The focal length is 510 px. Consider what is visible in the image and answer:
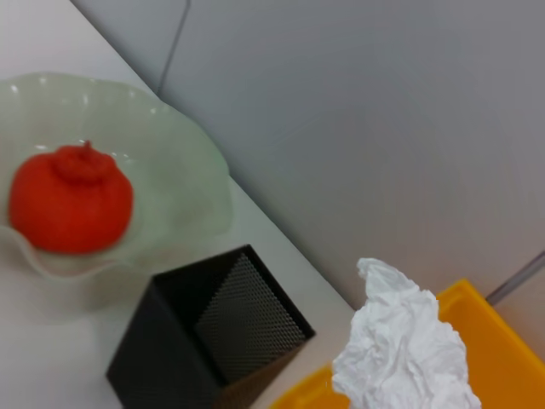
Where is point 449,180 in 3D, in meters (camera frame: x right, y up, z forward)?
(0.132, 0.020, 0.402)

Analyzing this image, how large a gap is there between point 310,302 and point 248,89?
8.43 inches

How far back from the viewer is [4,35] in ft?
1.785

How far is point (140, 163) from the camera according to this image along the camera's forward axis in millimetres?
486

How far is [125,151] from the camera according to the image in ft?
1.589

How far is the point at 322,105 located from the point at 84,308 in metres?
0.255

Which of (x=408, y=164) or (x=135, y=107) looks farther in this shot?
(x=135, y=107)

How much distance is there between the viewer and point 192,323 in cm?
36.9

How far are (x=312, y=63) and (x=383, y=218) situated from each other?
0.488 feet

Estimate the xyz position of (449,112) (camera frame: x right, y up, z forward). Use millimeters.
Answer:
(127, 70, 387)

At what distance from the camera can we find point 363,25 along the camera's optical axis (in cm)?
41.1

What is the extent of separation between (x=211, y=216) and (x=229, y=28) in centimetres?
19.1

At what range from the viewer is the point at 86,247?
0.378 metres

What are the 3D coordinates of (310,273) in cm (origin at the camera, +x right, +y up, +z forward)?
(3.1, -6.5, 49.4)

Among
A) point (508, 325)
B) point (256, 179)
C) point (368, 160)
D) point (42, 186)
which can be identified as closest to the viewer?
point (42, 186)

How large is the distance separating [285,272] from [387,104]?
0.583 feet

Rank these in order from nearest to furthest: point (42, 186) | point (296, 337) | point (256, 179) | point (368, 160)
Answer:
point (296, 337) < point (42, 186) < point (368, 160) < point (256, 179)

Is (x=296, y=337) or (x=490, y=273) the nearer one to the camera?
(x=296, y=337)

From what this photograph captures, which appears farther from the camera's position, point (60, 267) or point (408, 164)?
point (408, 164)

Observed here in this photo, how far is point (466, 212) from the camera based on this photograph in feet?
1.313

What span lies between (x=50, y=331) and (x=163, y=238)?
0.121 metres

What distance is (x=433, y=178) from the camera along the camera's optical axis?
1.347ft

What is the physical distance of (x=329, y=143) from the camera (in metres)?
0.464
